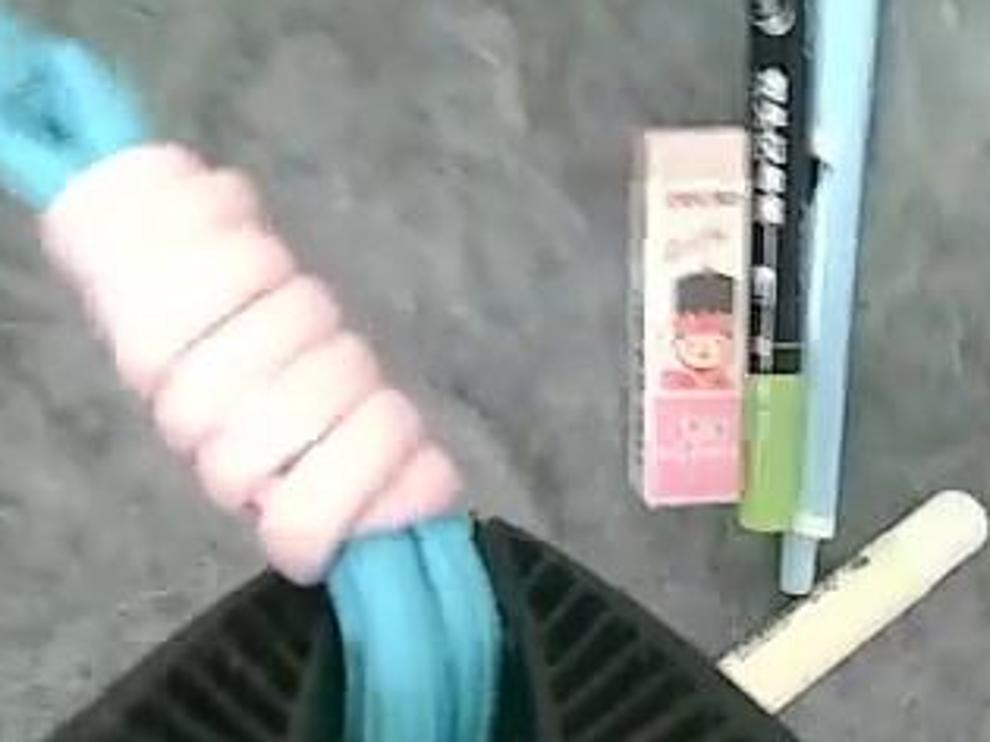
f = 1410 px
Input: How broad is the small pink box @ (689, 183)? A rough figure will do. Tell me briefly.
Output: Around 0.02m, I'd say.
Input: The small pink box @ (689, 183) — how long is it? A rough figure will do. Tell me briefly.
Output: About 0.06m, I think.
